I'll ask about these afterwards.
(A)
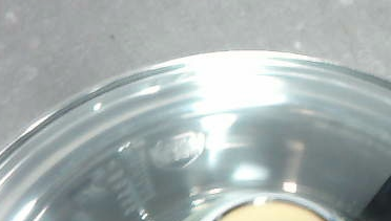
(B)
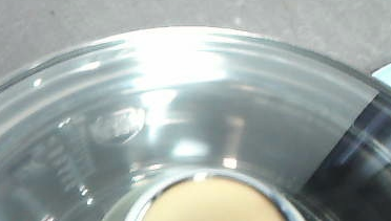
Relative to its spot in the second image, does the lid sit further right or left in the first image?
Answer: right
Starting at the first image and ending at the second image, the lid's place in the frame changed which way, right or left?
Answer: left
